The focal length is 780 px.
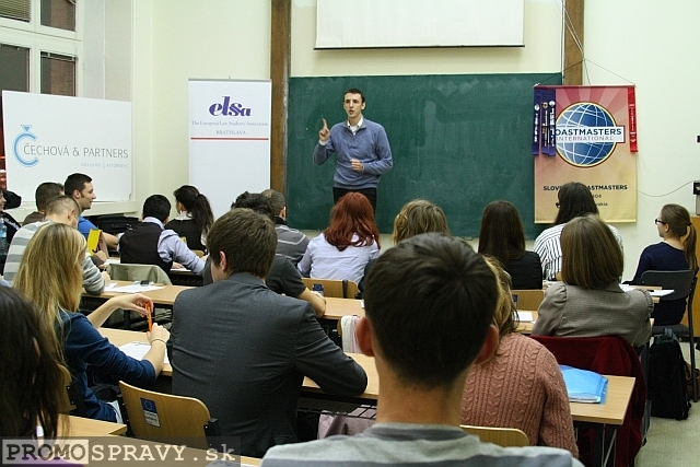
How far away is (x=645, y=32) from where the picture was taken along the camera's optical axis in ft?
22.6

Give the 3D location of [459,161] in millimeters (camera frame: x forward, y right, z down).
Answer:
(7332, 1031, -677)

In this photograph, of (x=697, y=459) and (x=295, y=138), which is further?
(x=295, y=138)

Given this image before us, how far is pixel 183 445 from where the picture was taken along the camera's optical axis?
212 cm

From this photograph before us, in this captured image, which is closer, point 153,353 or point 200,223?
point 153,353

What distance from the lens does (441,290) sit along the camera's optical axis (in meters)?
1.05

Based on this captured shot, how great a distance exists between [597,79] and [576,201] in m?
2.48

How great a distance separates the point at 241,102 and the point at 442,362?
6779 mm

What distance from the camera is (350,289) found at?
4.78 metres

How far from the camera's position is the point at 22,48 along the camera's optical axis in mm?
7371

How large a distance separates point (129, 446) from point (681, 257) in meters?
4.15

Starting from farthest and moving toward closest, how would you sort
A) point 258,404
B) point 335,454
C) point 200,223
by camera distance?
1. point 200,223
2. point 258,404
3. point 335,454

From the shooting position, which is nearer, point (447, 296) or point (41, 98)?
point (447, 296)

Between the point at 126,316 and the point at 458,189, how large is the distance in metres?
3.60

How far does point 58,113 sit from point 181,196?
5.49 ft

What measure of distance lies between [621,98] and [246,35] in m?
3.69

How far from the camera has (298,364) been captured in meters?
2.40

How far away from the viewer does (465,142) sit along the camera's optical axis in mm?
7301

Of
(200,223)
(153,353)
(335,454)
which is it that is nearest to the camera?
(335,454)

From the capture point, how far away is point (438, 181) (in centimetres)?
741

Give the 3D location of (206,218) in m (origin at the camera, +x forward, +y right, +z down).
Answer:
(6.32, -1.16, -0.12)

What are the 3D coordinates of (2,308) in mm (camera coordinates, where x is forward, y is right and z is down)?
(1275, -567, 123)

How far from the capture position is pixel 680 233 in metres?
5.20
